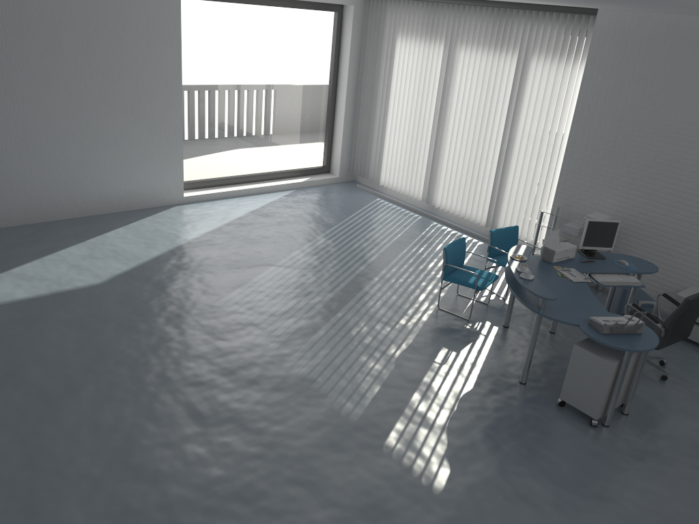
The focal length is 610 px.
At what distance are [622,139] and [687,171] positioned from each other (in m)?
0.81

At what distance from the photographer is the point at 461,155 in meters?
9.01

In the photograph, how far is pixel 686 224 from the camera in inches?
263

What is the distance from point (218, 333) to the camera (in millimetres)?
5758

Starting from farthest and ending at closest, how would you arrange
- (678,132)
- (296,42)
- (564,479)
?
(296,42), (678,132), (564,479)

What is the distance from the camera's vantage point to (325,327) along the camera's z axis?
19.8ft

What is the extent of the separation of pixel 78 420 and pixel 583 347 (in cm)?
394

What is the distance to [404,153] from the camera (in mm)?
9948

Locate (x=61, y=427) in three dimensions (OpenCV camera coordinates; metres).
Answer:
(-2.07, 1.19, 4.36)

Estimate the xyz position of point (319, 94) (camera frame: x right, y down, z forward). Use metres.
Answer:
(-0.51, -2.88, 10.41)

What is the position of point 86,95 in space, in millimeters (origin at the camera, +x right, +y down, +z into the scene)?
(-3346, -2122, 7696)

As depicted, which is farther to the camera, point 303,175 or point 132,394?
point 303,175

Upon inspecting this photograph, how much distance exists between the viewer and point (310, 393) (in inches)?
197

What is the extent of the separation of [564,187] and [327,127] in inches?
180

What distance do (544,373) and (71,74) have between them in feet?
21.4

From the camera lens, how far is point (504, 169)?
27.7 ft

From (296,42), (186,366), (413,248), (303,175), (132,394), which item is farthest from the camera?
(303,175)

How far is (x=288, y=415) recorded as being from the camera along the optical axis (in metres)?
4.73

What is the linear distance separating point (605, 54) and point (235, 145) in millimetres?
5530

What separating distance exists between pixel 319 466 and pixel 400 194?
670 centimetres

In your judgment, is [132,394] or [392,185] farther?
[392,185]

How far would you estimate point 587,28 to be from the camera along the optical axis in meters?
7.32

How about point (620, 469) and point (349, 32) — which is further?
point (349, 32)
